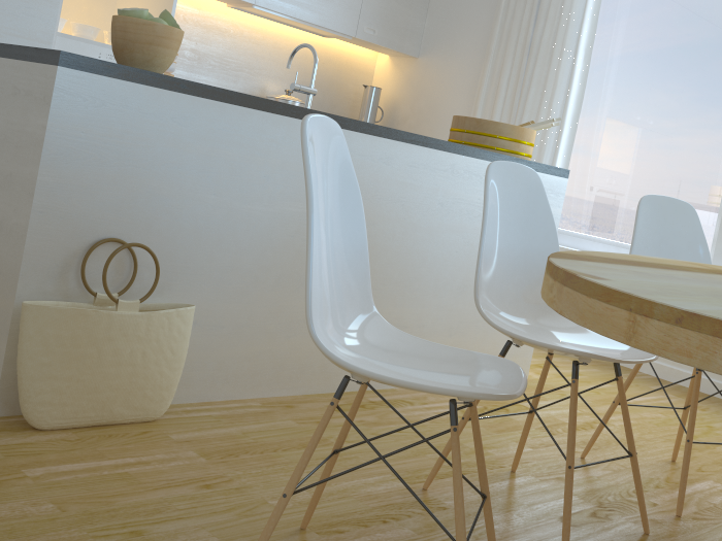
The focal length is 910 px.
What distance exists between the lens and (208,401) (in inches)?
113

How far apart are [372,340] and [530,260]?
847mm

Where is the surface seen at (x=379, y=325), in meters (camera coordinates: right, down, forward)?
(0.04, 0.12, 1.98)

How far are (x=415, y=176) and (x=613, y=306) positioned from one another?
211 cm

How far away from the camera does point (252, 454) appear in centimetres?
249

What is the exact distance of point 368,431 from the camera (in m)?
2.89

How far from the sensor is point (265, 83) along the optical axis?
5693 mm

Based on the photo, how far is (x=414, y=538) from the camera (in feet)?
7.04

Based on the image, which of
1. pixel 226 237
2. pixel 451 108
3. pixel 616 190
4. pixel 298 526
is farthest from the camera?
pixel 451 108

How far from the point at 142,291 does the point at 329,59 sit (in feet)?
12.2

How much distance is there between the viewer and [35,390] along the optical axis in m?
2.32

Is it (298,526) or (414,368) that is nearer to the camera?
(414,368)

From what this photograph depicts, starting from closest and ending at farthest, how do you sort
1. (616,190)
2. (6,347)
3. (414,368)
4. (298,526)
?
(414,368)
(298,526)
(6,347)
(616,190)

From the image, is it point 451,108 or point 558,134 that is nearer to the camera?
point 558,134

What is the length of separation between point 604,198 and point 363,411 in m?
2.59

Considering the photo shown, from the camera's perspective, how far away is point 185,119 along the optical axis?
2577 millimetres

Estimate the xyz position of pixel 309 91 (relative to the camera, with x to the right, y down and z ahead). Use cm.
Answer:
(-17, -58, 293)

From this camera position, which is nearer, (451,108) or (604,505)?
(604,505)

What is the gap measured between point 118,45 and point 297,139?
623mm

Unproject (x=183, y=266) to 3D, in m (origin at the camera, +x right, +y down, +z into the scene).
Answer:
(-0.52, -0.01, 2.69)

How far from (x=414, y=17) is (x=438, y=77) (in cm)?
44

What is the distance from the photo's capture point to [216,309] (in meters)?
2.81

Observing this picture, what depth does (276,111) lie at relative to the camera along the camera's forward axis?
280cm
